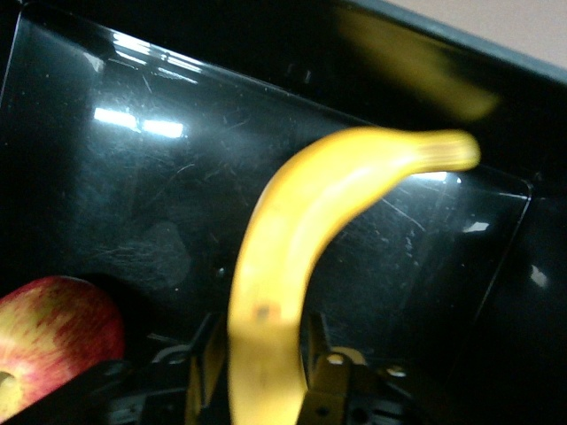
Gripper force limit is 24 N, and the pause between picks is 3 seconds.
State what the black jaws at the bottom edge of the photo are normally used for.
They are normally used for gripping and holding objects.
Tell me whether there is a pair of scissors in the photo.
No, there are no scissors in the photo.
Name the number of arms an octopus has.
An octopus has eight arms.
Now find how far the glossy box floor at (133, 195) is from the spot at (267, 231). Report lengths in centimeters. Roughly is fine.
11 cm
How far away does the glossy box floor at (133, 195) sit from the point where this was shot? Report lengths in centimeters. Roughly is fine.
20 cm
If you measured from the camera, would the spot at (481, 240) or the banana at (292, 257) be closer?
The banana at (292, 257)
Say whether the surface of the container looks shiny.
Yes, it looks shiny.
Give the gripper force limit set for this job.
The gripper force limit is 24 N.
